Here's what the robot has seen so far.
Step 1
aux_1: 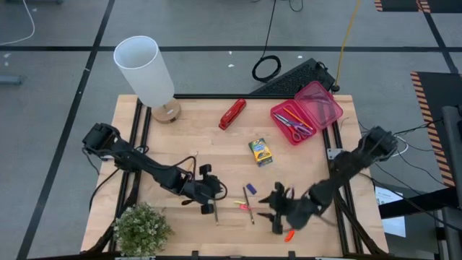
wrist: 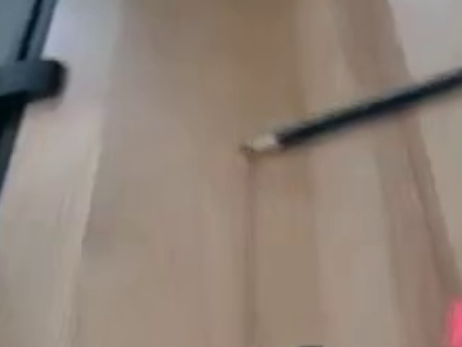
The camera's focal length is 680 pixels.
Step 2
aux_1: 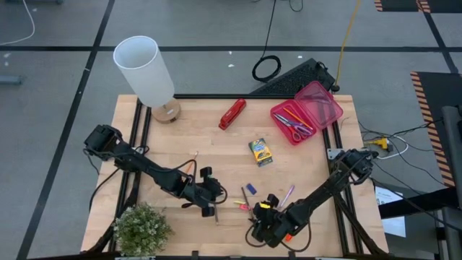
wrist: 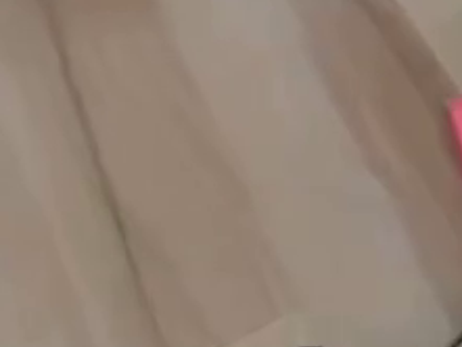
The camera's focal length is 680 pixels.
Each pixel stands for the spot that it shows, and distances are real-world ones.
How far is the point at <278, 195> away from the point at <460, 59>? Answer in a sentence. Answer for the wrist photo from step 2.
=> The real-world distance between the point at <278, 195> and the point at <460, 59> is approximately 47 millimetres.
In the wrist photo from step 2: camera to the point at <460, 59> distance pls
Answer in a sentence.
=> Seen from the camera, the point at <460, 59> lies at a depth of 136 millimetres.
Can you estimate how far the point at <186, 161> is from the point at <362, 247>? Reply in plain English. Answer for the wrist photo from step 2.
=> Straight-line distance, the point at <362, 247> to the point at <186, 161>: 44 millimetres.
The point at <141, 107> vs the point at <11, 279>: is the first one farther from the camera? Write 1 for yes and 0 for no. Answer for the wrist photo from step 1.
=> 1
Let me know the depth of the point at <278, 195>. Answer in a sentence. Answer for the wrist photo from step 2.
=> Measured from the camera, the point at <278, 195> is 137 millimetres away.
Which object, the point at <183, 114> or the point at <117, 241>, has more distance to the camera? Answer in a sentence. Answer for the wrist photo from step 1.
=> As for the point at <183, 114> and the point at <117, 241>, the farther away is the point at <183, 114>.
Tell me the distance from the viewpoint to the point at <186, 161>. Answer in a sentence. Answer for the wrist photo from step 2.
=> The distance between the lens and the point at <186, 161> is 149 millimetres.
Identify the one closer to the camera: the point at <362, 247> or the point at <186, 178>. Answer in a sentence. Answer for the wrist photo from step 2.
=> Looking at the point at <362, 247> and the point at <186, 178>, what sits nearer the lens is the point at <362, 247>.
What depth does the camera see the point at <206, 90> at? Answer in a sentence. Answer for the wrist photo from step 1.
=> The range from the camera to the point at <206, 90> is 334 millimetres.
